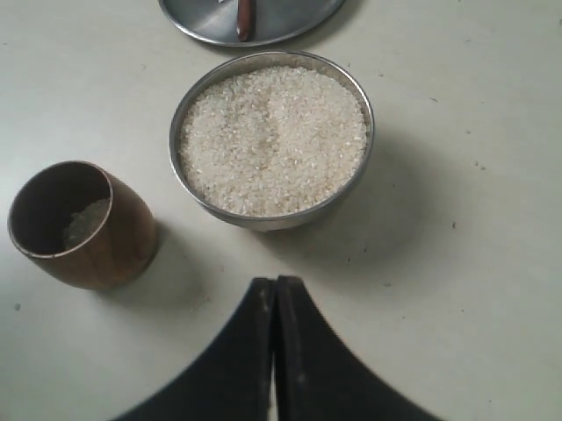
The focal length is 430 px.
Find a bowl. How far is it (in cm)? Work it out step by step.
Position in the image: (248, 63)
Edge pixels: (203, 207), (342, 68)
Apparent size = √((342 - 203)² + (207 - 68)²) = 197 px
True size ≈ 13.7 cm
Distance from the camera = focal length × true size / apparent size = 430 × 13.7 / 197 = 29.9 cm
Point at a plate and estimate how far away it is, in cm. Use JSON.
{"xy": [207, 21], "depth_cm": 42.2}
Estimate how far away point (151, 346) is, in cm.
29.5
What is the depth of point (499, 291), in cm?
28.6
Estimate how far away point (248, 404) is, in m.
0.062
